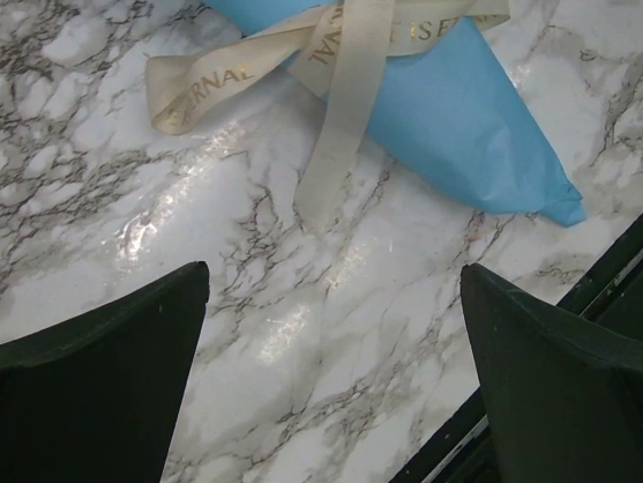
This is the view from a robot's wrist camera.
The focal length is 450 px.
**Question:** How far forward until the jaws are level with the beige ribbon at (409, 2)?
**Answer:** Still 14.4 centimeters.

**Question:** The beige ribbon at (409, 2) right of the gripper? (yes/no)
**Answer:** Yes

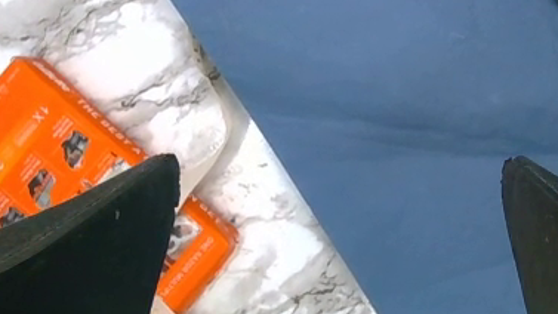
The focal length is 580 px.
**Question:** How far forward until the jaws are level with the orange box at (34, 144)?
**Answer:** Still 12.2 centimeters.

**Question:** The blue wrapping paper sheet at (392, 43) right of the gripper? (yes/no)
**Answer:** Yes

